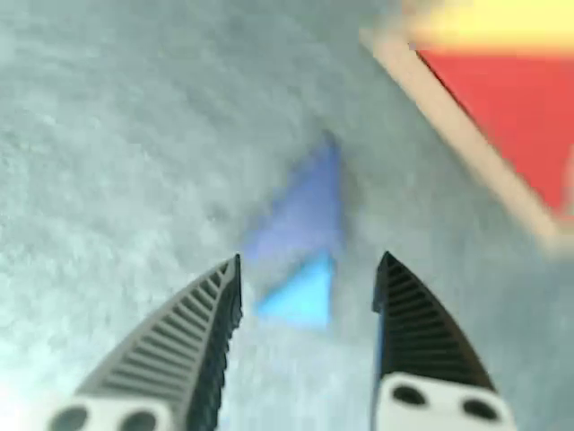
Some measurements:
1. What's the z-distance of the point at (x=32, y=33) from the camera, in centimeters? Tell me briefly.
14.8 cm from the camera.
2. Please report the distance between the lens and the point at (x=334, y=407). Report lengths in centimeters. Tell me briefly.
Estimated at 22.4 cm.
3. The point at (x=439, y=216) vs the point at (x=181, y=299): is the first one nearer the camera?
No
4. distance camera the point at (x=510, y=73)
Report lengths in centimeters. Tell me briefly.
Roughly 14.2 cm from the viewpoint.
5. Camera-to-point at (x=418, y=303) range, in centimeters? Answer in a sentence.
I'd estimate 9.9 cm.
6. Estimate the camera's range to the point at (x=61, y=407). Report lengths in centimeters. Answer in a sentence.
That's 7.0 cm.
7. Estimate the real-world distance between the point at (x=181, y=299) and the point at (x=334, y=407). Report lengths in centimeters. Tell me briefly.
16.0 cm or so.
